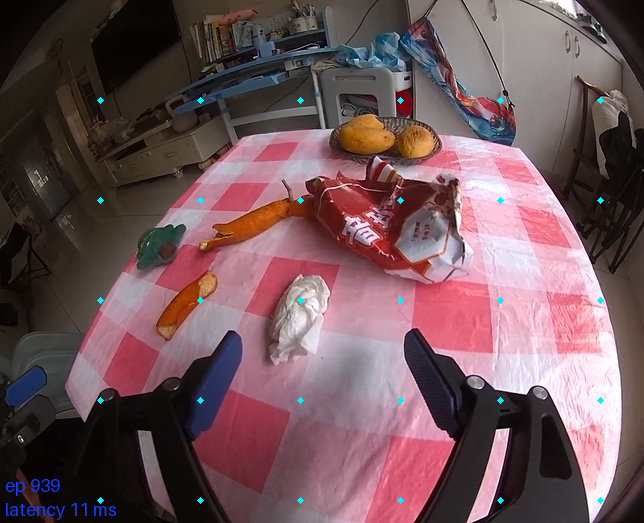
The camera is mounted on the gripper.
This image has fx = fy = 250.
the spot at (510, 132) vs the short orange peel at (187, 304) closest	The short orange peel at (187, 304).
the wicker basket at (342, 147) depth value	11 inches.
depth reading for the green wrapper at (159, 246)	8 inches.
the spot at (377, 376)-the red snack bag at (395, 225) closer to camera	The spot at (377, 376).
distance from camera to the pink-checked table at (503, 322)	5 inches.
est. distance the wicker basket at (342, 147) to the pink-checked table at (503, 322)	10 inches.
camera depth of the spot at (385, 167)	8 inches.
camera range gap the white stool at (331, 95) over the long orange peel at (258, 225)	28 inches.
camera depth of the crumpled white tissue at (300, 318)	5 inches.
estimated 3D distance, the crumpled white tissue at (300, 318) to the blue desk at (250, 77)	41 inches.
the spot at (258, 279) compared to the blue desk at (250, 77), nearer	The spot at (258, 279).
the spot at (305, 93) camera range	43 inches.
